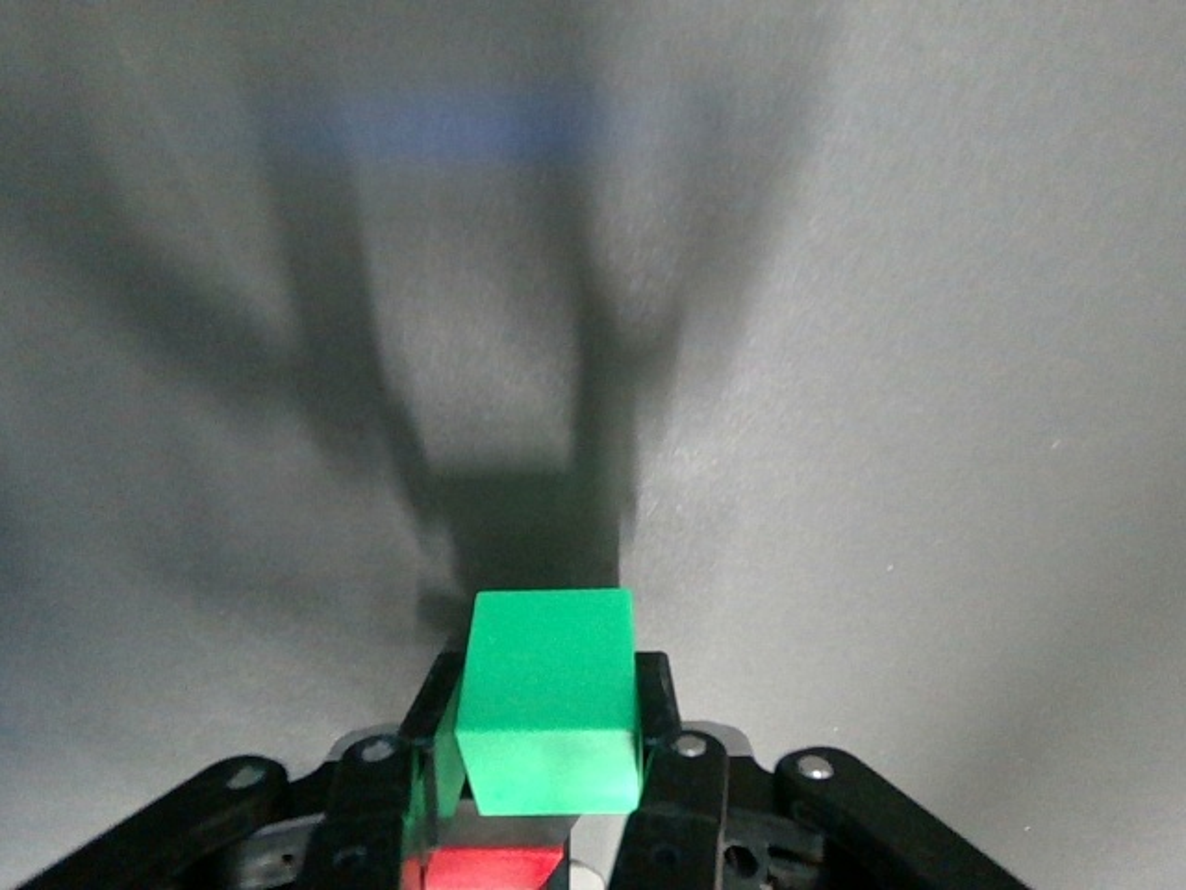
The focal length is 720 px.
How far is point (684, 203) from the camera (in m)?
0.12
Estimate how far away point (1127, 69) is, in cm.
11.0
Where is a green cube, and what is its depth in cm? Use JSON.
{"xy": [549, 694], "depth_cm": 13.9}
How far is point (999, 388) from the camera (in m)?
0.15
